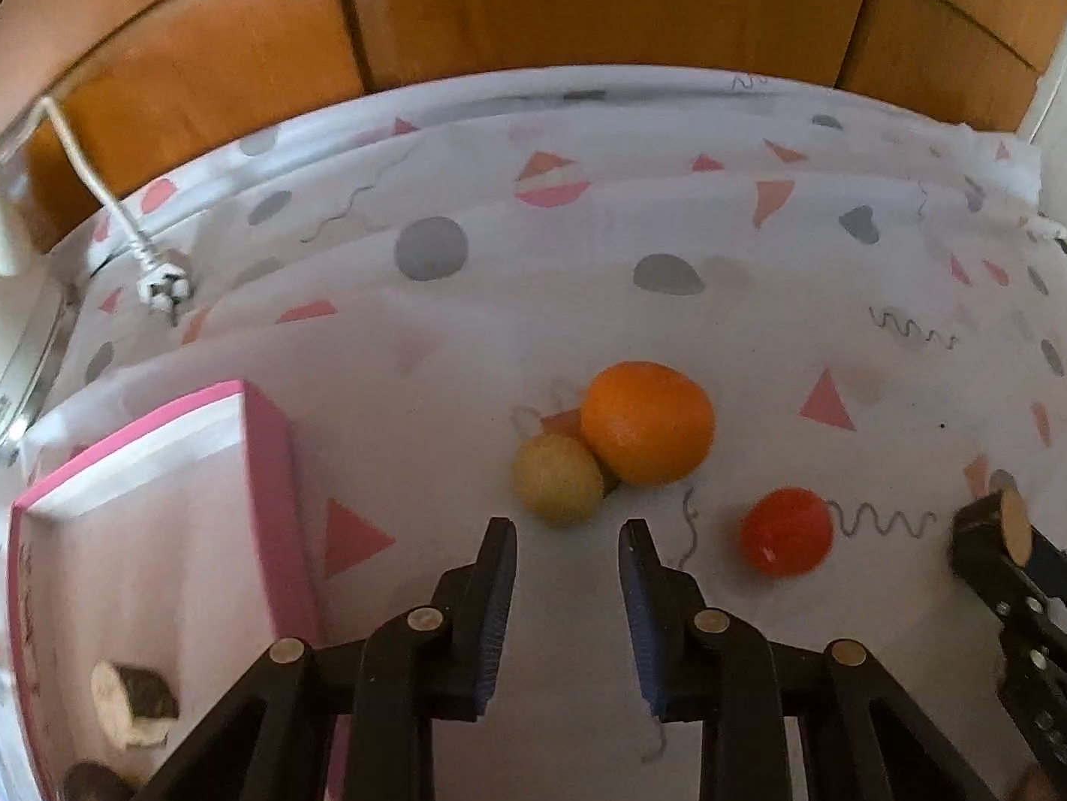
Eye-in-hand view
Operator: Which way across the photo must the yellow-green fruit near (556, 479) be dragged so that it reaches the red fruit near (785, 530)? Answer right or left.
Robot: Right
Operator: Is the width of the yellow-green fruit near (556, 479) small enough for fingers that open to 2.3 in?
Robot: Yes
